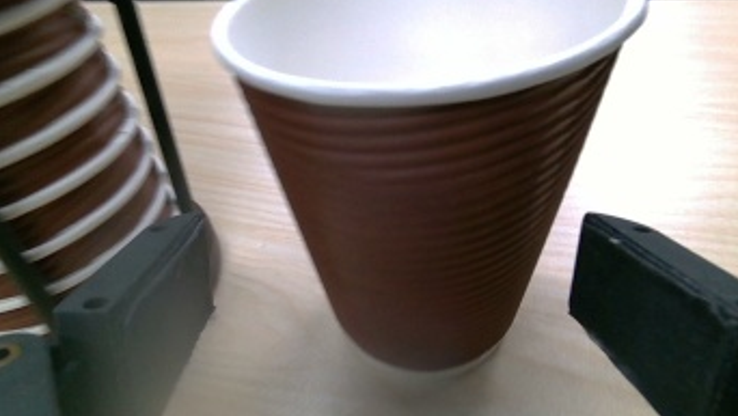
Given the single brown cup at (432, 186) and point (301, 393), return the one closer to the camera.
The single brown cup at (432, 186) sits closer.
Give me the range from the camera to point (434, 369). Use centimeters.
Its depth is about 14.7 cm.
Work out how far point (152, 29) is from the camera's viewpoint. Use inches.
Looks like 17.1 in.
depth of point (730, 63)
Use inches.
About 11.2 in.
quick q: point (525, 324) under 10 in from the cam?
Yes
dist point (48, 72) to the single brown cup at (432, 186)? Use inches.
Estimated: 4.0 in.
